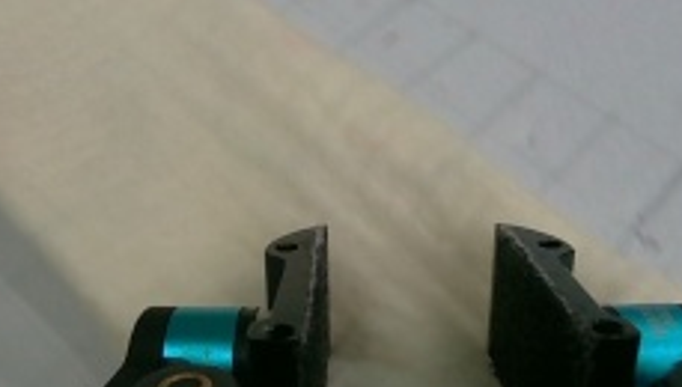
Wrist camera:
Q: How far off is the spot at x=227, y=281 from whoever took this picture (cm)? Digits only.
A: 10.7
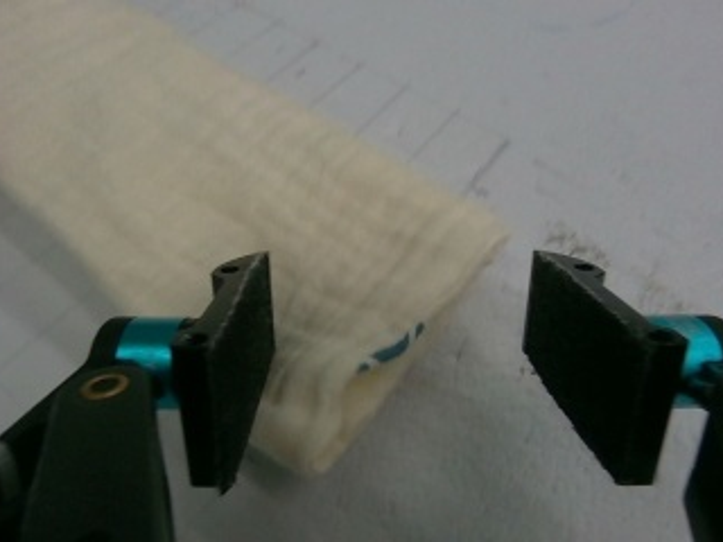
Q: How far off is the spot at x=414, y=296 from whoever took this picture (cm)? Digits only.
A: 10.3
